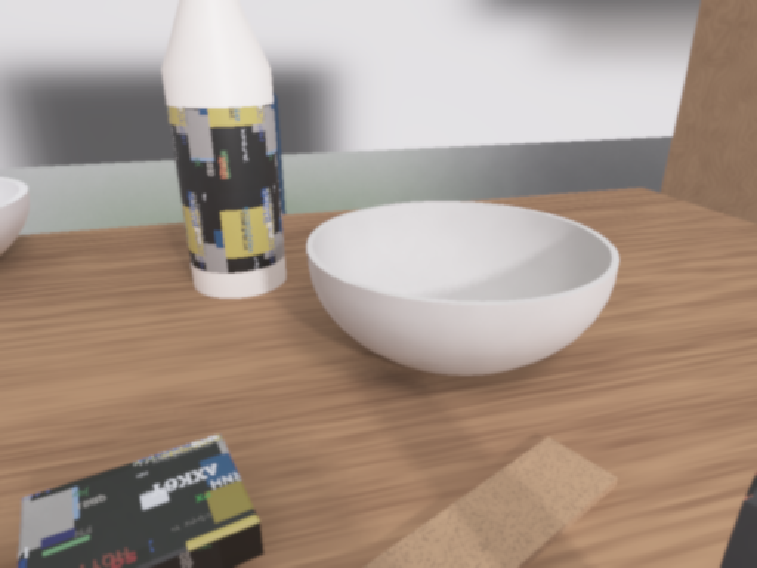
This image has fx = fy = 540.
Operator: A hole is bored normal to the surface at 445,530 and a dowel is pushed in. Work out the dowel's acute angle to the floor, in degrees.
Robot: 90°.
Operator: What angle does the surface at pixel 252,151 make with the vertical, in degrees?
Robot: 0°.
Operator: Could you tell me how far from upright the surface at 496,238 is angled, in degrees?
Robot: 20°.
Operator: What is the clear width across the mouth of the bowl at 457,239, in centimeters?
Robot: 12.8 cm.
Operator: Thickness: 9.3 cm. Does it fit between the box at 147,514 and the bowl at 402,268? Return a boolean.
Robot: False
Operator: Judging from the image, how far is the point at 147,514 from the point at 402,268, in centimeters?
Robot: 18.4 cm.
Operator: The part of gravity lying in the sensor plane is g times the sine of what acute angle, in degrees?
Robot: 66°.
